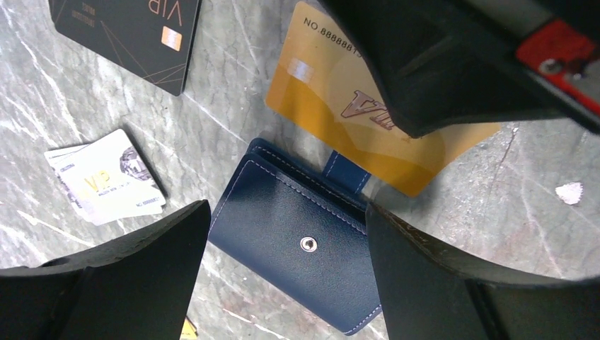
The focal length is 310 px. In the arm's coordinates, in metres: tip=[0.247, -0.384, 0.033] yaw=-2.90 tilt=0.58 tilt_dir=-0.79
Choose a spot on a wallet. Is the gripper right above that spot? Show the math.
Wallet: pixel (288, 228)
Going straight down, the gripper lands at: (289, 204)
Offset right in the image ≈ 0.000 m
Offset up in the image ≈ -0.014 m
Image right, in the arm's axes = (cos(yaw), sin(yaw)) = (cos(-2.90), sin(-2.90)) = (-0.971, -0.239)
Image up, in the arm's axes = (-sin(yaw), cos(yaw)) = (0.239, -0.971)
Move = offset right * image right + offset up * image up = 0.000 * (-0.971, -0.239) + (-0.014) * (0.239, -0.971) = (-0.003, 0.014) m
New position = tip + move = (0.247, -0.384) + (-0.003, 0.014) = (0.244, -0.370) m
Length of the move = sqrt((-0.003)^2 + 0.014^2) = 0.014 m
Lined up (within 0.02 m)? 0.014 < 0.02, so yes
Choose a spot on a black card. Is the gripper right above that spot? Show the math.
Black card: pixel (138, 32)
Going straight down, the gripper lands at: (289, 204)
Offset right in the image ≈ -0.086 m
Offset up in the image ≈ 0.079 m
Image right, in the arm's axes = (cos(yaw), sin(yaw)) = (cos(-2.90), sin(-2.90)) = (-0.971, -0.239)
Image up, in the arm's axes = (-sin(yaw), cos(yaw)) = (0.239, -0.971)
Move = offset right * image right + offset up * image up = -0.086 * (-0.971, -0.239) + 0.079 * (0.239, -0.971) = (0.102, -0.056) m
New position = tip + move = (0.247, -0.384) + (0.102, -0.056) = (0.349, -0.440) m
Length of the move = sqrt(0.102^2 + (-0.056)^2) = 0.116 m
Lined up (within 0.02 m)? 0.116 >= 0.02, so no
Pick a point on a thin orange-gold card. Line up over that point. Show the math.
Thin orange-gold card: pixel (323, 95)
Going straight down, the gripper lands at: (289, 204)
Offset right in the image ≈ 0.014 m
Offset up in the image ≈ 0.052 m
Image right, in the arm's axes = (cos(yaw), sin(yaw)) = (cos(-2.90), sin(-2.90)) = (-0.971, -0.239)
Image up, in the arm's axes = (-sin(yaw), cos(yaw)) = (0.239, -0.971)
Move = offset right * image right + offset up * image up = 0.014 * (-0.971, -0.239) + 0.052 * (0.239, -0.971) = (-0.001, -0.054) m
New position = tip + move = (0.247, -0.384) + (-0.001, -0.054) = (0.246, -0.438) m
Length of the move = sqrt((-0.001)^2 + (-0.054)^2) = 0.054 m
Lined up before the move (within 0.02 m)? 0.054 >= 0.02, so no
